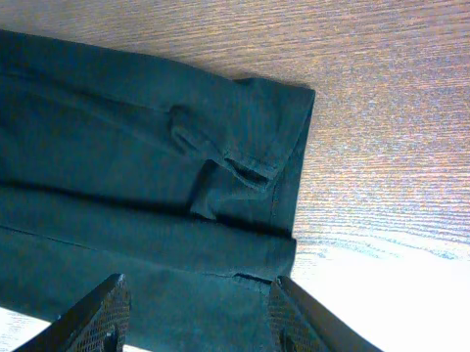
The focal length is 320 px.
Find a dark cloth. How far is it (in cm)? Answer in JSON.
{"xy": [93, 161], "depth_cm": 31.4}
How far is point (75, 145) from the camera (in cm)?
31.9
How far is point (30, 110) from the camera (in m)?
0.330
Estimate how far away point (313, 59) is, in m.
0.270
